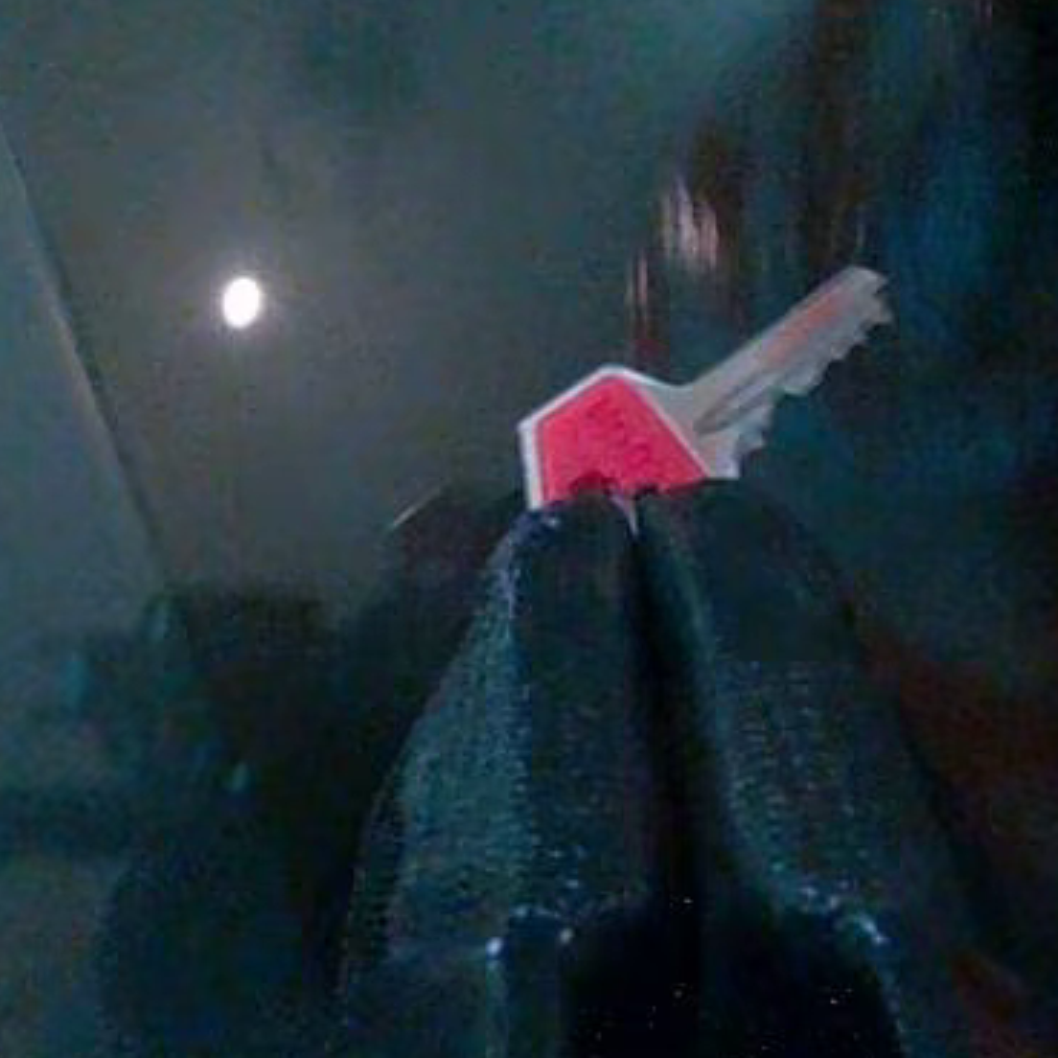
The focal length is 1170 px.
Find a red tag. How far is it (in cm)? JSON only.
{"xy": [605, 438], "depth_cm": 12.0}
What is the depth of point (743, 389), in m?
0.144
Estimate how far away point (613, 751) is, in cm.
6.4
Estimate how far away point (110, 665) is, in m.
0.149
